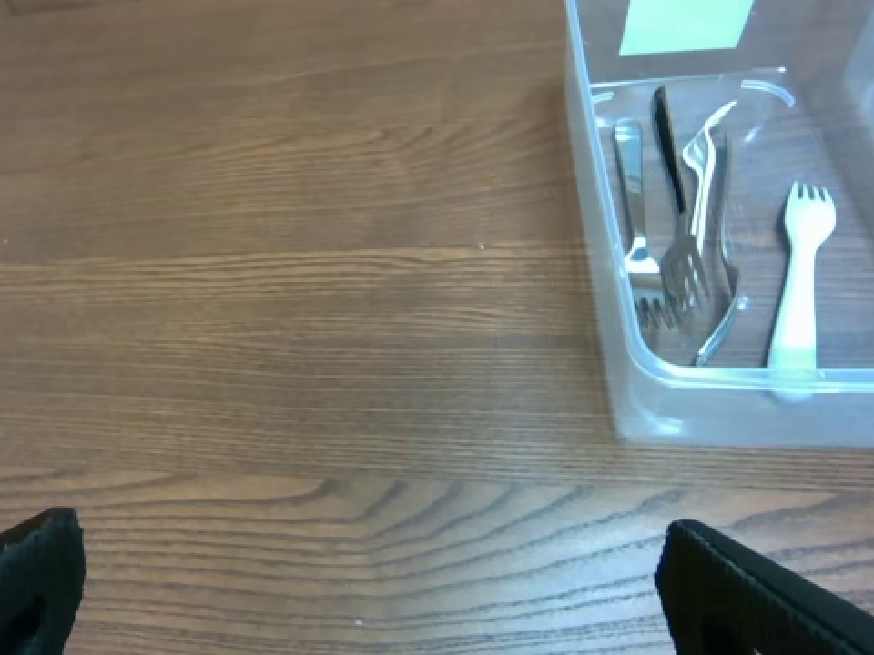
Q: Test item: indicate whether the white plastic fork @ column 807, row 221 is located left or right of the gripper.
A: right
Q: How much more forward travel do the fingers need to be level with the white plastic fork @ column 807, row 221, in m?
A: 0.276 meters
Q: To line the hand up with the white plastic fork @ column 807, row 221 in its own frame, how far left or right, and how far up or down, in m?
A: 0.261 meters right; 0.024 meters down
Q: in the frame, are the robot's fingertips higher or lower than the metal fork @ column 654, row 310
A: lower
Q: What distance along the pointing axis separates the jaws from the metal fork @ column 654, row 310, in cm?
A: 24.6 centimeters
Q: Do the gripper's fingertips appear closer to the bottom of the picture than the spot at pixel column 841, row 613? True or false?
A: false
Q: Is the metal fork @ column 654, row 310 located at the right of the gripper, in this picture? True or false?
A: true
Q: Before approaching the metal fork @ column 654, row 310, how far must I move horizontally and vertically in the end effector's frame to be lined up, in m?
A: 0.165 meters right; 0.070 meters down
